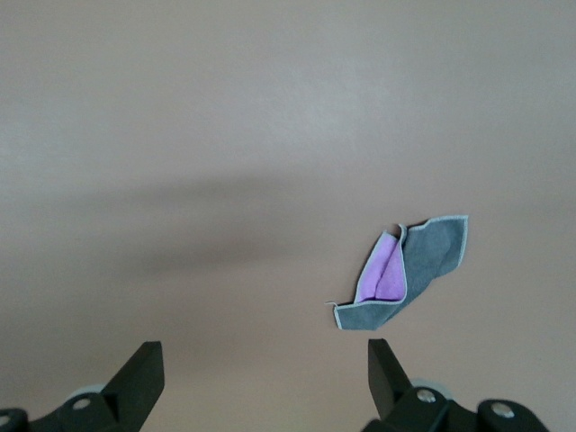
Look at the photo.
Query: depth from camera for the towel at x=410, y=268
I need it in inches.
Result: 22.4 in
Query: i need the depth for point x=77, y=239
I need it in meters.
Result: 0.543 m
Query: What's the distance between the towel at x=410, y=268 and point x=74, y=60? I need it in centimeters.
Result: 59.9 cm
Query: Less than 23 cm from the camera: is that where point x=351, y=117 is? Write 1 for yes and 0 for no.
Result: 0
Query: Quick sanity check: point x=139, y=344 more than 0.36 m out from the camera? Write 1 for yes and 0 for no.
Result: 1
